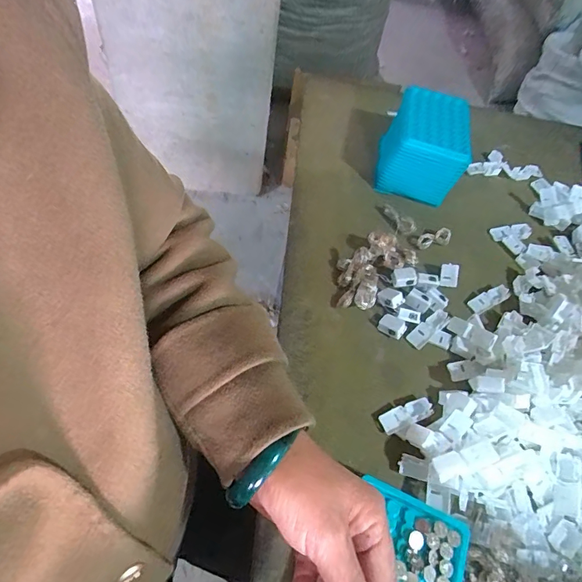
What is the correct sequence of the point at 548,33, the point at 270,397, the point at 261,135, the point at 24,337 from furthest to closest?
the point at 548,33
the point at 261,135
the point at 270,397
the point at 24,337

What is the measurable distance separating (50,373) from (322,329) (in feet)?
0.936

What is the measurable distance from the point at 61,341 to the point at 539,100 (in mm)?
1862

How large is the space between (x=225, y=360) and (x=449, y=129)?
42.3 centimetres

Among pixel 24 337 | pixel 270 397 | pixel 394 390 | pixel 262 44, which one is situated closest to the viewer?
pixel 24 337

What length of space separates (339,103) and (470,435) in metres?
0.512

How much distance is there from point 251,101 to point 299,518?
3.518 ft

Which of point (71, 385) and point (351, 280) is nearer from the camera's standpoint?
point (71, 385)

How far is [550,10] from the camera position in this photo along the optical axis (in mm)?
1444

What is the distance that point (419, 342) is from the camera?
0.441 m

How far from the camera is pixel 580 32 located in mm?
1425

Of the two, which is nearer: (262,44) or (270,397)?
(270,397)

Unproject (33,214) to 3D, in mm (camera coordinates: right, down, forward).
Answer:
(-106, -32, 167)

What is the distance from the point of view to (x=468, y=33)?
1.823 metres

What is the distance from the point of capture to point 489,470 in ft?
1.123

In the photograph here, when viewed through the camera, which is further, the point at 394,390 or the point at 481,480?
the point at 394,390

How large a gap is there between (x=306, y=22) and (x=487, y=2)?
0.864m

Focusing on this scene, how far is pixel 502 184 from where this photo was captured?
1.948ft

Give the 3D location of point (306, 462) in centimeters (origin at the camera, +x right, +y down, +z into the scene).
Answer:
(0.9, 10.3, 24.3)

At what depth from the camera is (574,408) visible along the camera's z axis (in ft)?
1.293

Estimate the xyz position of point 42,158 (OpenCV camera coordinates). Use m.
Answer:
(-0.099, -0.053, 0.162)

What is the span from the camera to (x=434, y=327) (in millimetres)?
446

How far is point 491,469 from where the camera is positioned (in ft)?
1.125
